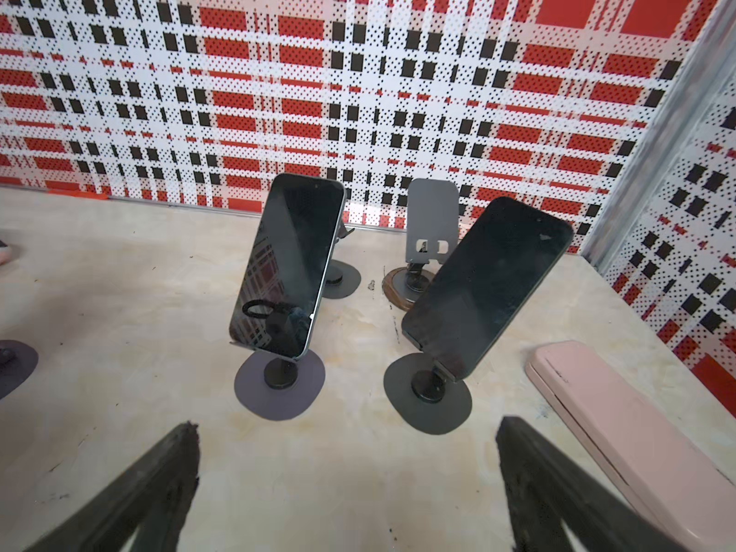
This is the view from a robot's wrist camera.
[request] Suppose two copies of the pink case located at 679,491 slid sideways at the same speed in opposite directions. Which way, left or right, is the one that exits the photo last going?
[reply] left
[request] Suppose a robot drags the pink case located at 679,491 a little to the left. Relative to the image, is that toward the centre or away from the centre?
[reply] toward the centre
